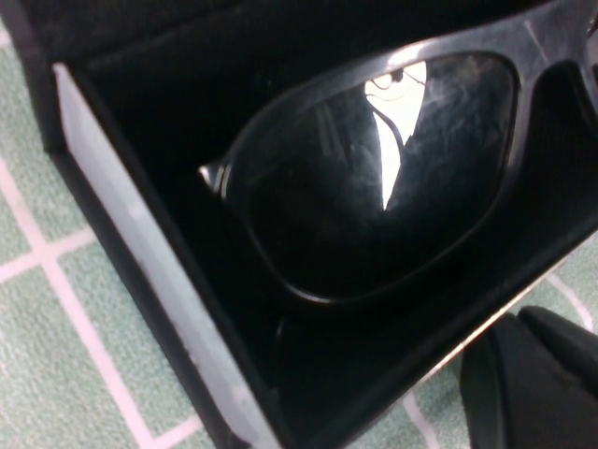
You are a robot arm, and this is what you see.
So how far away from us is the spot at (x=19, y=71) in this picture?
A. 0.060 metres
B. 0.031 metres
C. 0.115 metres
C.
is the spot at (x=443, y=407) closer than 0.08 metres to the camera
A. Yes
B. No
B.
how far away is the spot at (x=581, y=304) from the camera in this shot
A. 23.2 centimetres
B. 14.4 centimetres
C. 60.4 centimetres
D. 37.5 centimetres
B.
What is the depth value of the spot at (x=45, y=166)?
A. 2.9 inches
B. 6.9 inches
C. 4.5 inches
C.
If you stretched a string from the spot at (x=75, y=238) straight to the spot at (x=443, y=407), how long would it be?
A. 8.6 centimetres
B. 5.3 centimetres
A.
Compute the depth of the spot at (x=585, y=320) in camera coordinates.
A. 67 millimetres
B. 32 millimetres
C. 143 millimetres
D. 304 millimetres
C.
